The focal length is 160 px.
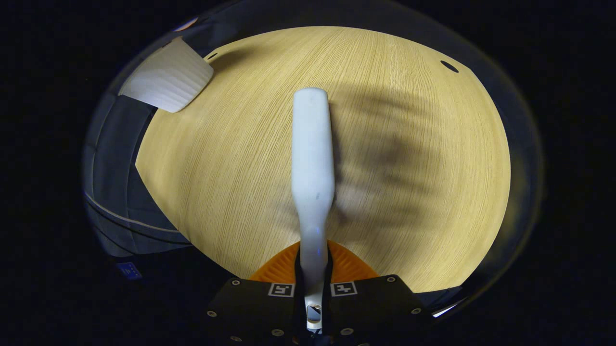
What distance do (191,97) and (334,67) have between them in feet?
0.831

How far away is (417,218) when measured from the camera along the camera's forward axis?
0.134m

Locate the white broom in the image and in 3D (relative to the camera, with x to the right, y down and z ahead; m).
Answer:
(312, 158), at (0.003, -0.015, 0.113)

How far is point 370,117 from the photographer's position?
0.497ft

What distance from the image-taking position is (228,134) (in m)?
0.179

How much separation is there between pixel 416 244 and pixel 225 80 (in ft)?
1.280

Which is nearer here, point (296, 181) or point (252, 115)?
point (296, 181)

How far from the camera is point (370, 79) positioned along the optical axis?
0.153m

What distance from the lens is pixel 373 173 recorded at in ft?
0.489

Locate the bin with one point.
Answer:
(166, 77)

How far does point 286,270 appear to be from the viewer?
8.7 centimetres

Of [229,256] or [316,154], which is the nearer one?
[316,154]

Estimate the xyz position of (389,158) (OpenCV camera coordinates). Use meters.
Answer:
(0.086, -0.022, 0.147)

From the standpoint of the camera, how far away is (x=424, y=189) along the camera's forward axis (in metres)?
0.135

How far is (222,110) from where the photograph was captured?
0.182 meters

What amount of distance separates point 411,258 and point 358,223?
0.092 meters

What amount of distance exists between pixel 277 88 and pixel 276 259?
21.6 centimetres

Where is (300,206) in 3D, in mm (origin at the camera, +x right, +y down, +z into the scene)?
(-6, 25, 112)

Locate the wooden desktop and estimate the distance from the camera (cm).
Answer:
(409, 202), 13.8 cm
